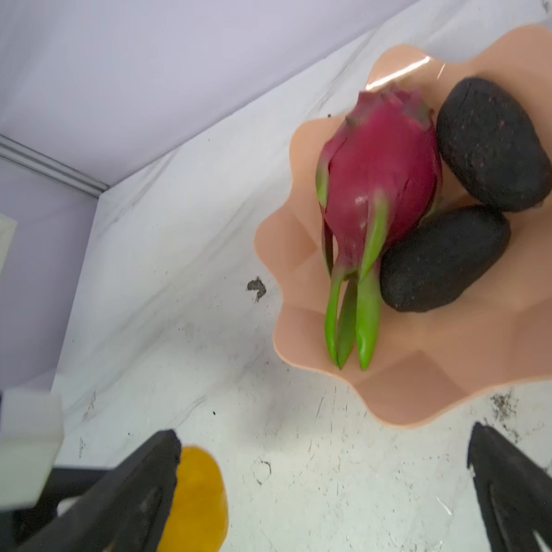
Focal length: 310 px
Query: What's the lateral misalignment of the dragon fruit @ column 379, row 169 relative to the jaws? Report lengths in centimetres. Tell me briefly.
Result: 3.6 centimeters to the right or so.
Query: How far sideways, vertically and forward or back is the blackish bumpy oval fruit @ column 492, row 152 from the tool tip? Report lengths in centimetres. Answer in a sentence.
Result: 10.1 centimeters to the right, 6.5 centimeters up and 13.2 centimeters forward to get there.
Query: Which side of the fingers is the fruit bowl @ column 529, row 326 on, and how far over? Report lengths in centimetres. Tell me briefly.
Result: Just about 11.7 centimeters to the right.
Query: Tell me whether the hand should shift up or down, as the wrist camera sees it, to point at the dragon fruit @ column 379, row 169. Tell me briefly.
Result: It's up.
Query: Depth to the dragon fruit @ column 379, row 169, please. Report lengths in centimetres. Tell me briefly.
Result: Depth: 19.8 centimeters.
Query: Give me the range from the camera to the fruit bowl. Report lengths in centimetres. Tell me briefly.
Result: The depth is 17.5 centimeters.
